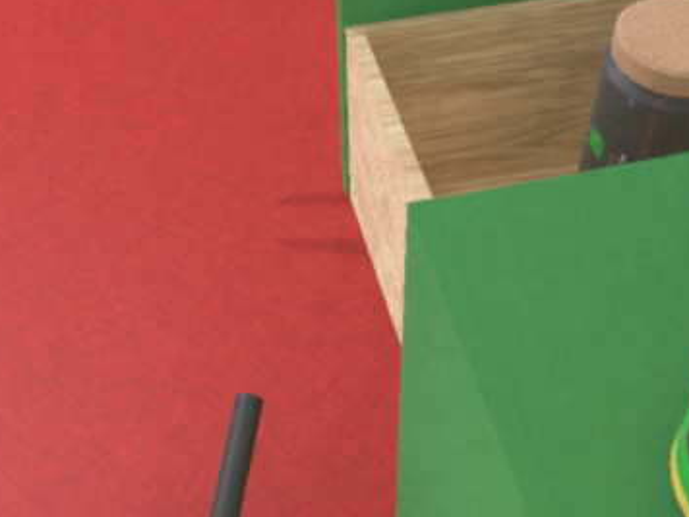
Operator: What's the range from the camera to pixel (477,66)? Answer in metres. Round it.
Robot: 0.55 m
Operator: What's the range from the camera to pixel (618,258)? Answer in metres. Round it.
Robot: 0.36 m
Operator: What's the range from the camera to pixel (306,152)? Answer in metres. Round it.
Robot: 1.14 m
